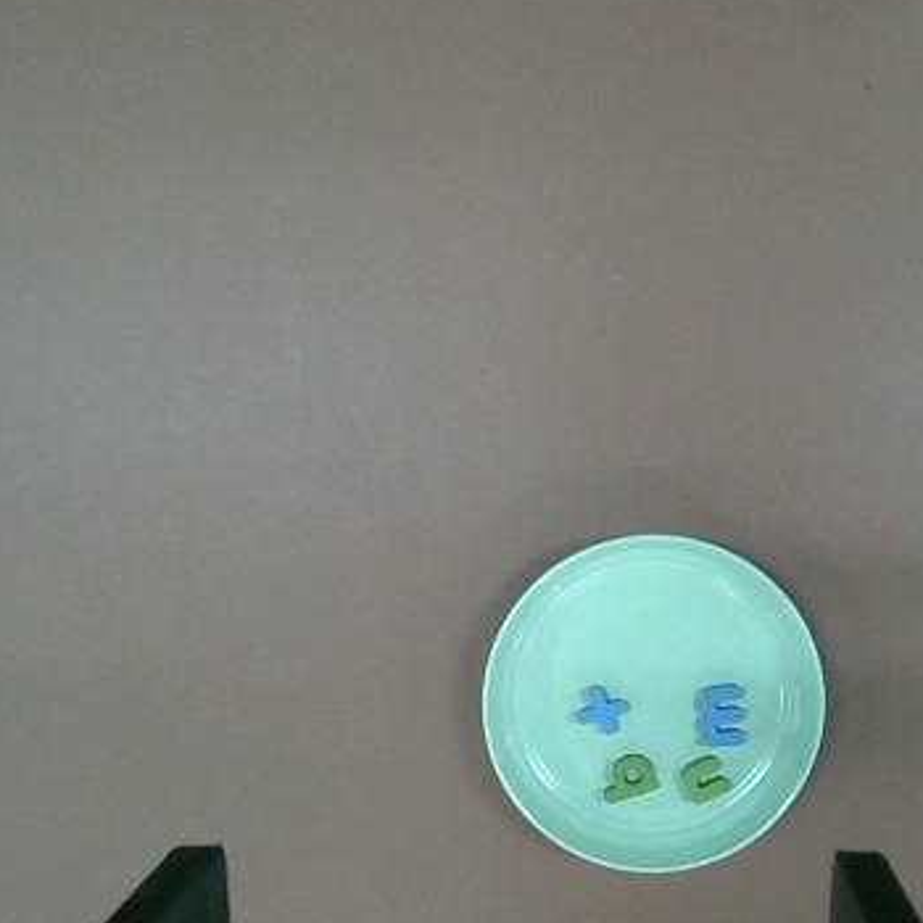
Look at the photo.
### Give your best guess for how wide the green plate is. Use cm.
20.1 cm.

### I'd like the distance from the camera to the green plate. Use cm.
61.7 cm.

